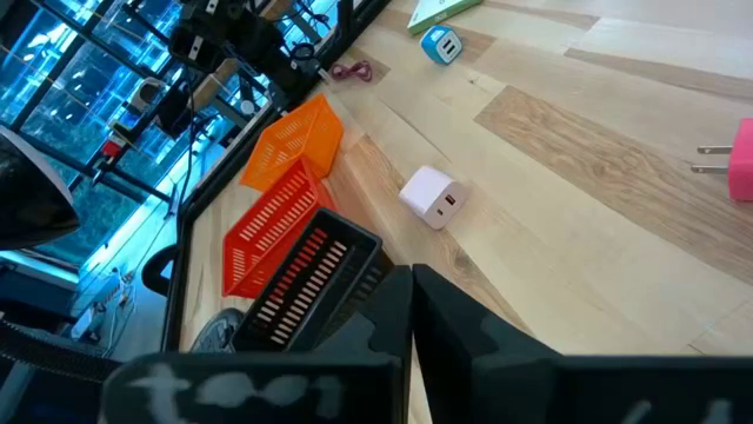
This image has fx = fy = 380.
Estimate the position of the white plug-in charger with respect to the gripper's fingertips: three numbers x, y, z in mm, camera axes x right, y up, z backward.

(33, 37, -204)

Give the 3D coordinates of the black lamp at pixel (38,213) relative to the camera origin, in mm, with the axis convention x right, y up, z backward.

(-286, 2, -315)

